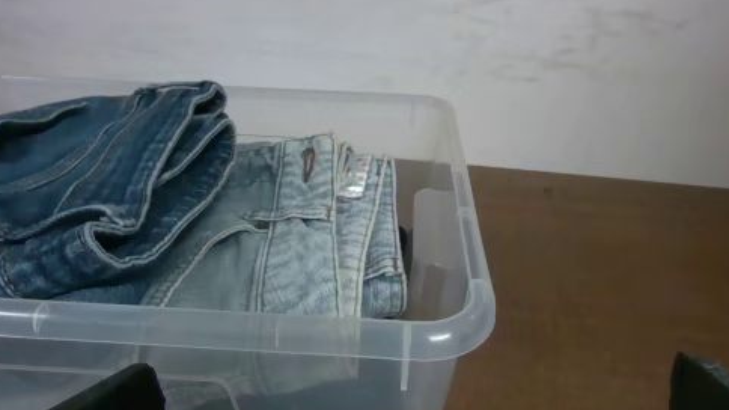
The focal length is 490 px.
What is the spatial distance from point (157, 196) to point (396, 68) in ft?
1.267

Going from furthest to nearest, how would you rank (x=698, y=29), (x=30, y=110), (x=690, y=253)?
1. (x=698, y=29)
2. (x=690, y=253)
3. (x=30, y=110)

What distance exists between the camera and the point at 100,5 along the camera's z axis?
0.611 metres

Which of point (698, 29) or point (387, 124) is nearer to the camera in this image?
point (387, 124)

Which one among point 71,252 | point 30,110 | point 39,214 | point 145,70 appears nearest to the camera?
point 71,252

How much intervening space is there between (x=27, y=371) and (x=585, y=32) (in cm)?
55.4

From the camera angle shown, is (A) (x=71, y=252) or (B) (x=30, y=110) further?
(B) (x=30, y=110)

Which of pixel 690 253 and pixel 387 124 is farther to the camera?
pixel 690 253

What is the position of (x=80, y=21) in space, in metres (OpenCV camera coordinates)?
(-0.350, -0.226, 0.626)

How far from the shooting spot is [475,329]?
167 millimetres

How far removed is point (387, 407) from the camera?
19.9 cm

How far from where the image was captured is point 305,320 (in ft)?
0.548

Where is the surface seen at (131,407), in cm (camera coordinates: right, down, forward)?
(-4.0, 3.5, 8.6)

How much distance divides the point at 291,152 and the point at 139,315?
0.187m

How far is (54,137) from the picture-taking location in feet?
1.071

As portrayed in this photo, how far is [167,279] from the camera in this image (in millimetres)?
234

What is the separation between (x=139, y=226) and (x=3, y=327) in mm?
71

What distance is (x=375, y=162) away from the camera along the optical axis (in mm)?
345

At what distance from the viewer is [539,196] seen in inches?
21.08

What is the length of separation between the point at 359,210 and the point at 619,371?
20.7cm

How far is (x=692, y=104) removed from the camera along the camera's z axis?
20.85 inches

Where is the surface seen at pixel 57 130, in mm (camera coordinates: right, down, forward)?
(-203, -49, 336)

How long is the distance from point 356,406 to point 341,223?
11.9cm
